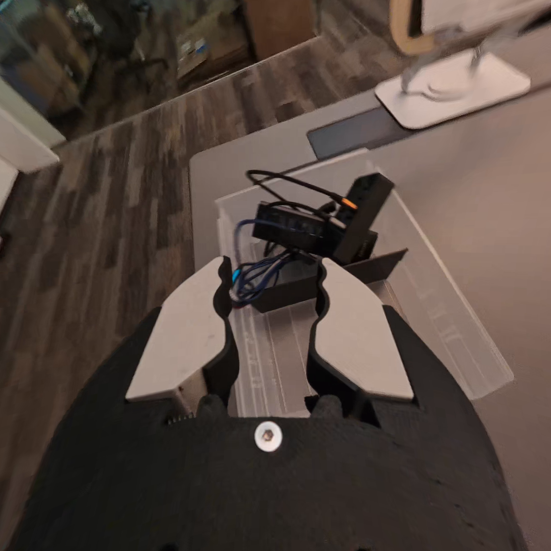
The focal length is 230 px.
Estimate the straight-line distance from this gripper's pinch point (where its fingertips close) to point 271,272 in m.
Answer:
0.136

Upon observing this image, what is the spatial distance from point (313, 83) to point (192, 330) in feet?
7.771

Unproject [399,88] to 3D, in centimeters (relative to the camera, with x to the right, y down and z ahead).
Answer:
(25.8, -38.7, 47.9)

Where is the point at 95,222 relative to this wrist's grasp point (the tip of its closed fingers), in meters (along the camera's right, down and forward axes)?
(-1.354, -0.392, 1.598)

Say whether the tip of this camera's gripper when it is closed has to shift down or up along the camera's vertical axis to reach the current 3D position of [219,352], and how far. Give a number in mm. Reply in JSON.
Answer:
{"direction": "down", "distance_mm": 33}

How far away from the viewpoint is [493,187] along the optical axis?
345 millimetres

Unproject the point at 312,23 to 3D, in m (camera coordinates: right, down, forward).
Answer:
(0.337, -2.266, 2.083)

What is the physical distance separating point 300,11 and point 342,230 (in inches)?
108.67

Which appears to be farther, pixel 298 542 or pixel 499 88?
pixel 499 88

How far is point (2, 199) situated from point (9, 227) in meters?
0.339

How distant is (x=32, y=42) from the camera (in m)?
2.166

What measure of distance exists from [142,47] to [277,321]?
15.287ft

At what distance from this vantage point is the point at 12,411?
1.208m

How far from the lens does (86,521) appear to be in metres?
0.039

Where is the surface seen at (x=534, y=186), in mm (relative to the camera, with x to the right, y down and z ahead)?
(371, -127, 331)

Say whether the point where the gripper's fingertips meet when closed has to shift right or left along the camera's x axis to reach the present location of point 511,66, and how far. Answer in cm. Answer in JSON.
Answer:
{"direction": "right", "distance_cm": 45.3}

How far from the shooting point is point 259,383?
0.252 m

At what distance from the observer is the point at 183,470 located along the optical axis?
1.78 inches

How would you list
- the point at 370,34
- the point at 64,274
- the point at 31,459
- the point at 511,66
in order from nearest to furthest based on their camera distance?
the point at 511,66 → the point at 31,459 → the point at 64,274 → the point at 370,34

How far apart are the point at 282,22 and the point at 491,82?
240.7cm

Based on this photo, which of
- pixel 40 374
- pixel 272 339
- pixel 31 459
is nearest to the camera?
pixel 272 339

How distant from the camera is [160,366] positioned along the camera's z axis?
0.069 meters

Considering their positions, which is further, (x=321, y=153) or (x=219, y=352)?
(x=321, y=153)

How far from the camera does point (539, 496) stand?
208mm

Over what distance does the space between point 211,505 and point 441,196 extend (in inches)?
17.61

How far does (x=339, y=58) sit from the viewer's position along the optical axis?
1.900 meters

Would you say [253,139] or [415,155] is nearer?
[415,155]
